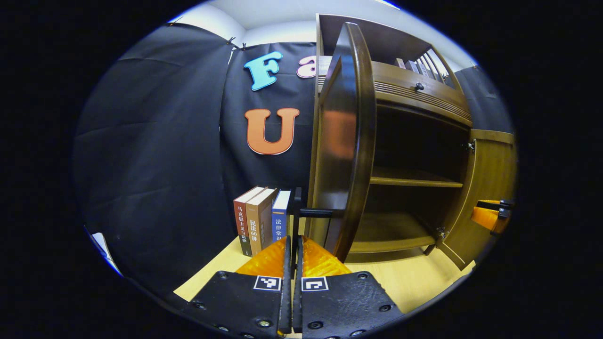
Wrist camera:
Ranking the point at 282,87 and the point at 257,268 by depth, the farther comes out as the point at 282,87.
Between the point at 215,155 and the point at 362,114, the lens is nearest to the point at 362,114.
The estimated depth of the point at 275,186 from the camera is 86.5 cm.
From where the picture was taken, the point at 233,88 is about 71.3 cm away.
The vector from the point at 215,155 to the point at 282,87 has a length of 57.7 cm.
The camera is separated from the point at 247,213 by 40.9 cm.
